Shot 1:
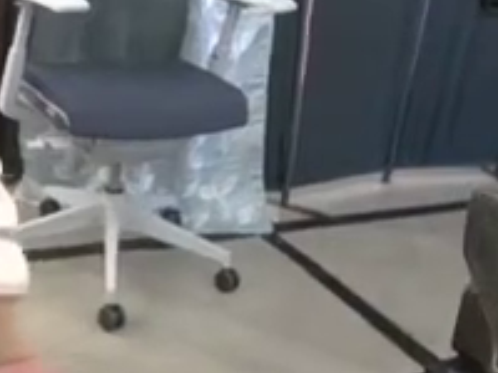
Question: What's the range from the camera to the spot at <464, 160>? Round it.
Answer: 290 cm.

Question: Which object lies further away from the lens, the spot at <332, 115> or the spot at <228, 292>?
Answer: The spot at <332, 115>.

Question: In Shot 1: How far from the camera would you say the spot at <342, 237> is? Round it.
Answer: 261 cm.

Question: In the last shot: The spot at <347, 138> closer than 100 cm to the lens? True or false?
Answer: False.

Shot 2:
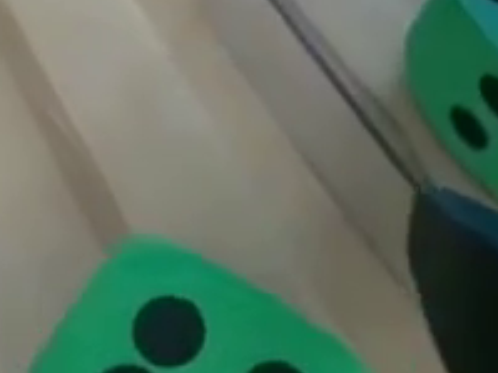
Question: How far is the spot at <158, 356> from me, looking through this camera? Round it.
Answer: 20 cm.

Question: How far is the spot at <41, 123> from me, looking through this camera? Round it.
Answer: 29 cm.

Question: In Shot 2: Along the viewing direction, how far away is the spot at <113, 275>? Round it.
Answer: 20 cm.

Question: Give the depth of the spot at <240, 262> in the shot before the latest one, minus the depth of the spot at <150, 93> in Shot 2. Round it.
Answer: 206 cm.

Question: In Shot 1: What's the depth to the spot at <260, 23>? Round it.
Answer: 231 cm.

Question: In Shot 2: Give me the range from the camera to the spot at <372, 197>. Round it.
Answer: 30 cm.

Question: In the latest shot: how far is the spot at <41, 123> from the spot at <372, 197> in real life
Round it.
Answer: 12 cm.

